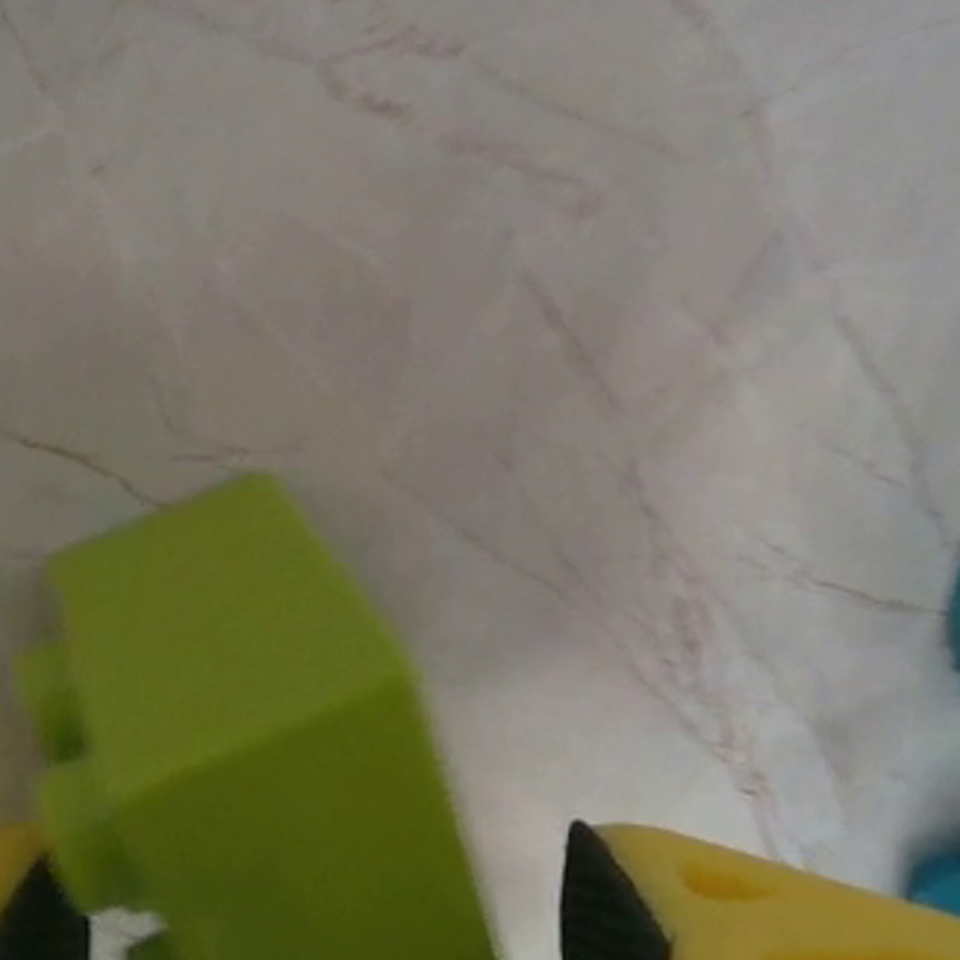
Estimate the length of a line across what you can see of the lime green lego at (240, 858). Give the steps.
Real span ~ 2.3 cm
Edge pixels: (80, 906), (447, 798)
Span in the image = sqrt((447 - 80)**2 + (906 - 798)**2) = 383 px
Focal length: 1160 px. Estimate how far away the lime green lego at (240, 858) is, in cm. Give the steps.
Depth = focal length * real span / span in the image = 1160 * 2.3 / 383 = 7.0 cm
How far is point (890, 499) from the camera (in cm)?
11.7
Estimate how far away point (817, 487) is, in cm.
11.3
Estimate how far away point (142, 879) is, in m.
0.07
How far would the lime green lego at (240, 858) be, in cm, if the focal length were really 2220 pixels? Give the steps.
Depth = focal length * real span / span in the image = 2220 * 2.3 / 383 = 13.3 cm
